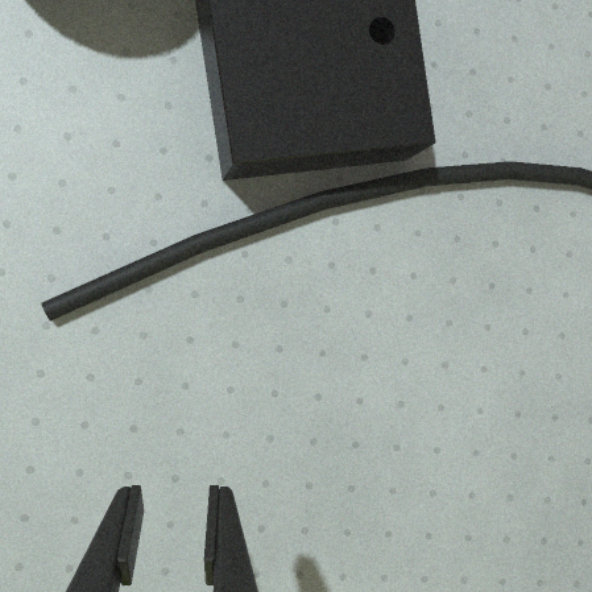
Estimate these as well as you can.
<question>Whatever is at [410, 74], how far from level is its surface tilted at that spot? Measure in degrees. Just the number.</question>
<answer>0</answer>
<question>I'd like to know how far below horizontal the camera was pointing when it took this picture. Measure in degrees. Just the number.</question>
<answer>76</answer>
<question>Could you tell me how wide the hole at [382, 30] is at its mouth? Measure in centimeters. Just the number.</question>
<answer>0.9</answer>
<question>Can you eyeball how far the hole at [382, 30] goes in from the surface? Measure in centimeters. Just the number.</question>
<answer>1.4</answer>
